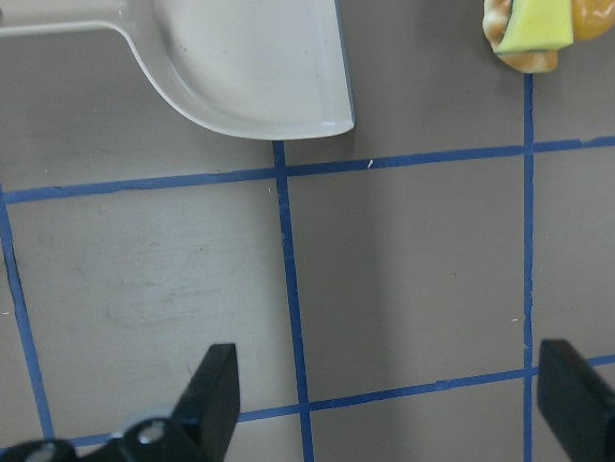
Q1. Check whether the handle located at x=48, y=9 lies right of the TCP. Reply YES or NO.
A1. NO.

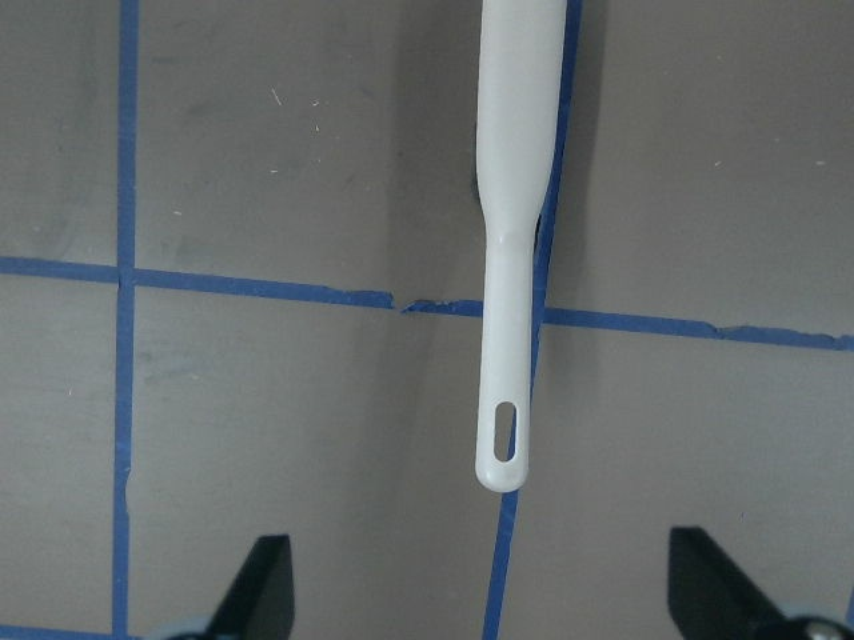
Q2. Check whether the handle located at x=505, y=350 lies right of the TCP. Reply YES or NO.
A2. YES.

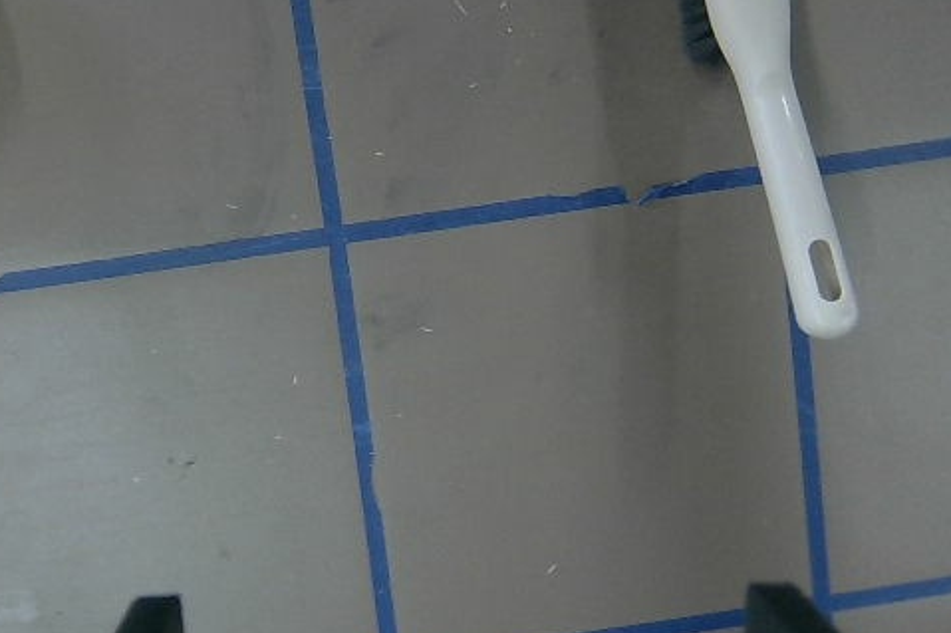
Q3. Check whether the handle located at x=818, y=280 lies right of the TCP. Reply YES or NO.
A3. YES.

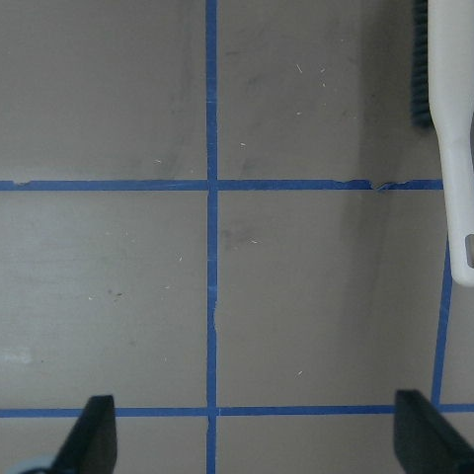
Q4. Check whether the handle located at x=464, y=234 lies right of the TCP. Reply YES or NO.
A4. YES.

